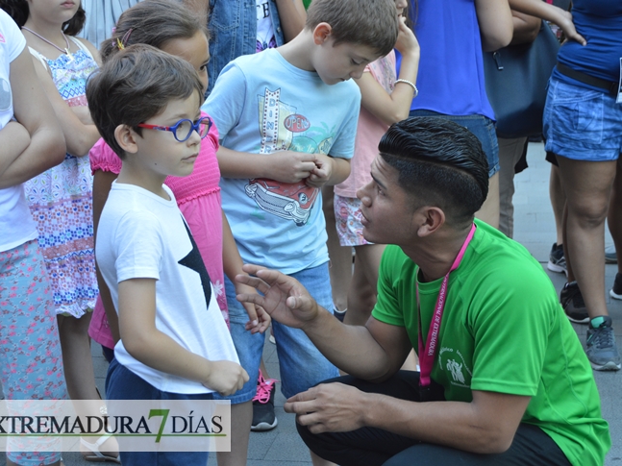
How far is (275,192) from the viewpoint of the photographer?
253 centimetres

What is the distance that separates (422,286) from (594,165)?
174 cm

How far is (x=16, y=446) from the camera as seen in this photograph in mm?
2342

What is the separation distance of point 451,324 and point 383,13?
1022 mm

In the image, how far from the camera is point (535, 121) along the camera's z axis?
3735mm

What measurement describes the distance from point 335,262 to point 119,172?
2230 mm

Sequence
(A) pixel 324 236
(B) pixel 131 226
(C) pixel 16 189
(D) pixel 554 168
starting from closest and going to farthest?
(B) pixel 131 226
(C) pixel 16 189
(A) pixel 324 236
(D) pixel 554 168

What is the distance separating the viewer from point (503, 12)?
330 centimetres

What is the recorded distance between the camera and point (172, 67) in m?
1.88

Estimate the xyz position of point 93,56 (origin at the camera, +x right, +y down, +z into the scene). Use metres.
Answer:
(-0.85, -0.69, 3.00)

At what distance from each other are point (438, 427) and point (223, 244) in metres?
0.83

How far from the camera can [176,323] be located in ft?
6.20

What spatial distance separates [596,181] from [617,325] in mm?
951

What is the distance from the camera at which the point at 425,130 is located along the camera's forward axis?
80.1 inches

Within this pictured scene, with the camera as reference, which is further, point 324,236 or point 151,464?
point 324,236

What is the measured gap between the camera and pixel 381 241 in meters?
2.15

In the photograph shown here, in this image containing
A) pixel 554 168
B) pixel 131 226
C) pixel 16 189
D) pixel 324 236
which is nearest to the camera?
pixel 131 226

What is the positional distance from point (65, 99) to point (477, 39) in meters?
1.73

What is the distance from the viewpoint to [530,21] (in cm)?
362

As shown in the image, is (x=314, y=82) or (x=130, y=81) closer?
(x=130, y=81)

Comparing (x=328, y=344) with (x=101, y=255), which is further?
(x=328, y=344)

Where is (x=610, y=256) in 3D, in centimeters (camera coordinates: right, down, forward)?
(197, 15, 504)

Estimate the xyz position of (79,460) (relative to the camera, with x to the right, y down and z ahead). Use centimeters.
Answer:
(-88, 87, 291)
